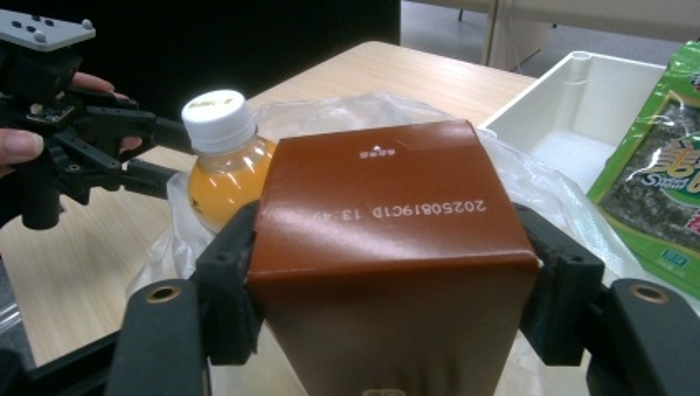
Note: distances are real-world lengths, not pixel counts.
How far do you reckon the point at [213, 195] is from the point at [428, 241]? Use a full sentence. The estimated distance from the point at [428, 241] to the point at [213, 195] is 133 mm.
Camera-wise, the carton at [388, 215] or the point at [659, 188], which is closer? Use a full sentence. The carton at [388, 215] and the point at [659, 188] differ in depth, and the closer of them is the carton at [388, 215].
